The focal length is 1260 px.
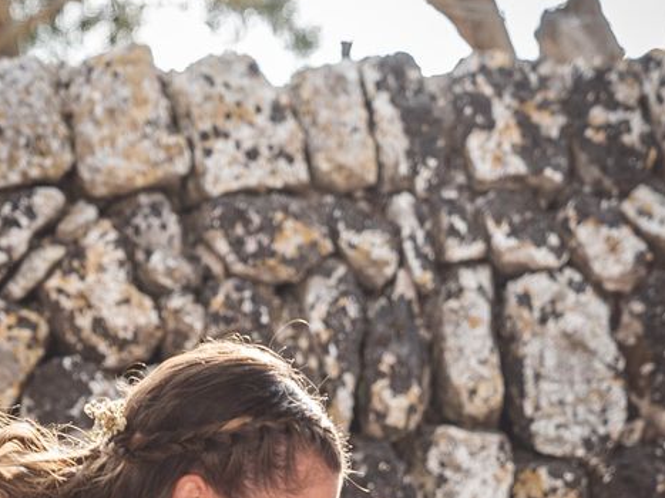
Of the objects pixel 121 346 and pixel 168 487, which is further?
pixel 121 346

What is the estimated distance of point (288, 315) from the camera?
3.21m

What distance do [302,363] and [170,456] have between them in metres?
1.07

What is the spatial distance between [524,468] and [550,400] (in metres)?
0.19

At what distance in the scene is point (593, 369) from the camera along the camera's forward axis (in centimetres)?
335

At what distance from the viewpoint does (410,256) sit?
3303mm

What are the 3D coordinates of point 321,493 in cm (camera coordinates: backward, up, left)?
(-213, -41, 2)

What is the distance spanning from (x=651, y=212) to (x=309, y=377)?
3.43 ft

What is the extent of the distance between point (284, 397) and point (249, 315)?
1012 mm

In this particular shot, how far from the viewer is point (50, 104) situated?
3.13 m

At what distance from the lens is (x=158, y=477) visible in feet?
6.97

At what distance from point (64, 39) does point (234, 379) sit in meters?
4.16

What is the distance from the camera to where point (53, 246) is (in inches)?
121

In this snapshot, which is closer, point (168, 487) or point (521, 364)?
point (168, 487)

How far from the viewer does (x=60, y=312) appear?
10.0 feet

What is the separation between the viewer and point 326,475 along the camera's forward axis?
2144mm

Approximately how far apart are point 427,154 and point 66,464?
1.47m

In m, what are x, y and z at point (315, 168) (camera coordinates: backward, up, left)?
(-3.30, 0.21, 0.04)

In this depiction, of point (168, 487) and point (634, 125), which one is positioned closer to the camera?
point (168, 487)

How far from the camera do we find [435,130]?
3.40 metres

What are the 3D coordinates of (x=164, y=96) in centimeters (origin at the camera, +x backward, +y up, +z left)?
(-325, 39, 43)
